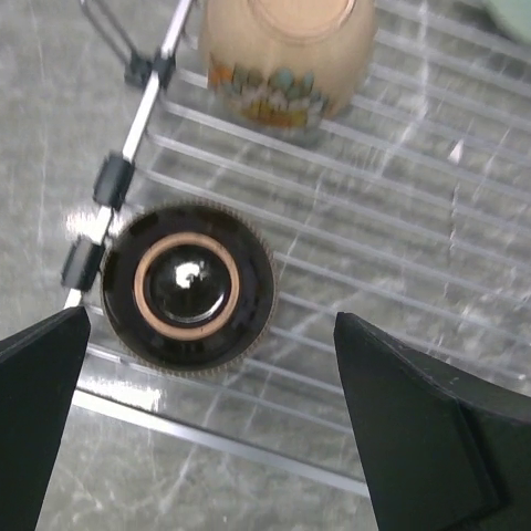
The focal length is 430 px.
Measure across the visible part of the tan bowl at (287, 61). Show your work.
Actual size ≈ 9.7 cm
Opposite edges: (206, 64), (366, 64)
Size in pixels = 366 - 206 = 160 px
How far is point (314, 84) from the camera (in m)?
0.247
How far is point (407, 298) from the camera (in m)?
0.332
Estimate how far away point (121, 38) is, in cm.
32.4
